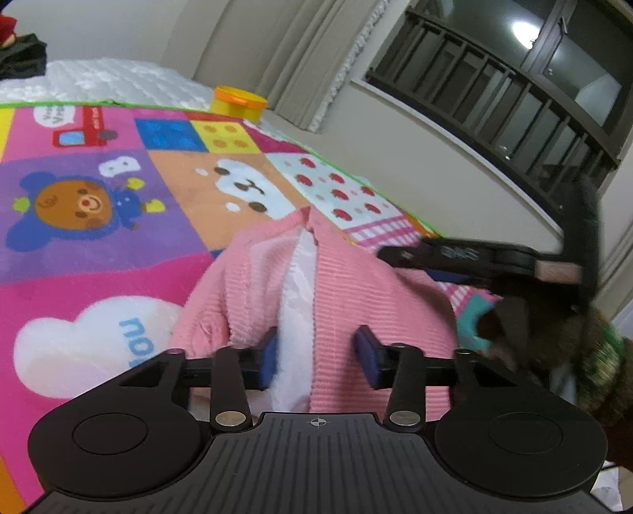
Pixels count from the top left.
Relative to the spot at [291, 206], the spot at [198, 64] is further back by 0.68 metres.
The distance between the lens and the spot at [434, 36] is 1.14 metres.
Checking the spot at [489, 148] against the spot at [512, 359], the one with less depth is the spot at [512, 359].
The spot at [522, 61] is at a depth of 0.95 metres.
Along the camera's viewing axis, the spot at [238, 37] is 1.12 metres out.
